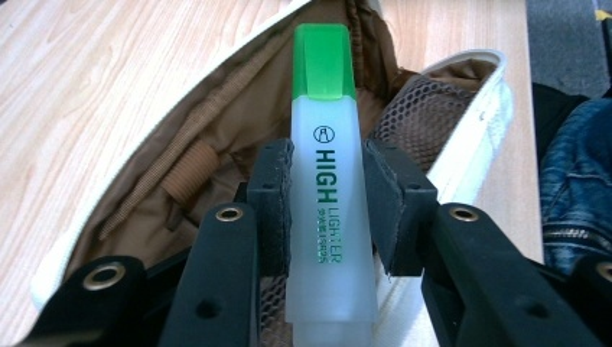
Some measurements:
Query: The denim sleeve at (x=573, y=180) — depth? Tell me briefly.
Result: It's about 0.244 m away.
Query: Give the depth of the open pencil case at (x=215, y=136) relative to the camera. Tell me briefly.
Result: Estimated at 0.133 m.
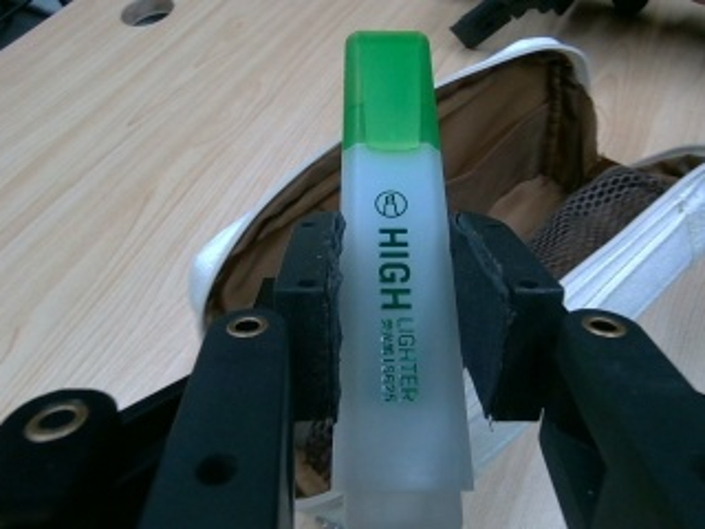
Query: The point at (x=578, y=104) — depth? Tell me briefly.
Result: It's about 0.239 m away.
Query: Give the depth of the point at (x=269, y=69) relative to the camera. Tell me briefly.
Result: Estimated at 0.379 m.
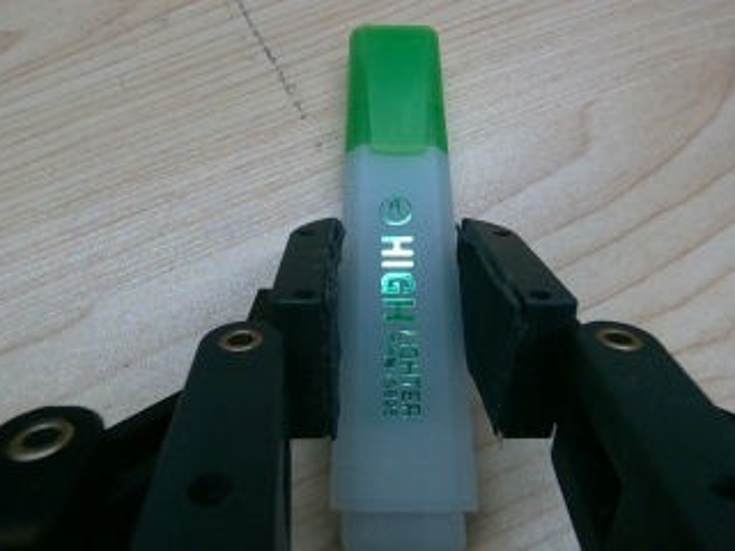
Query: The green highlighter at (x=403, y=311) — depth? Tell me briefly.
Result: It's about 0.089 m away.
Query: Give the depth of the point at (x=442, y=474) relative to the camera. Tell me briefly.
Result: Estimated at 0.077 m.
